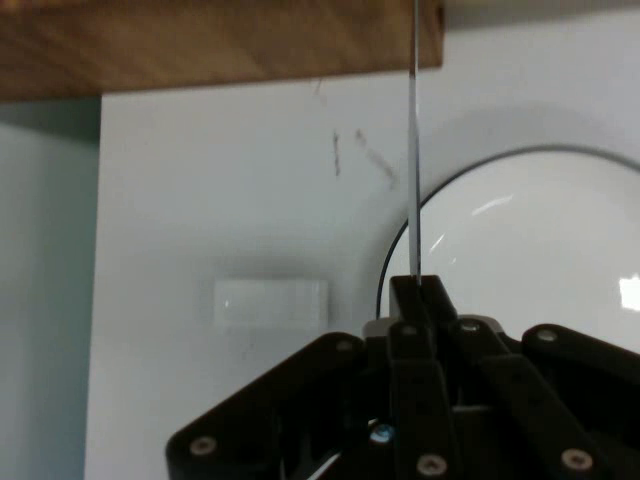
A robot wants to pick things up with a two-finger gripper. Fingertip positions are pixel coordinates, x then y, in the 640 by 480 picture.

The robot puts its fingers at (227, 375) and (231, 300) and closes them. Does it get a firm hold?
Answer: No

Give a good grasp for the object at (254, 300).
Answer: [[269, 263], [269, 341]]

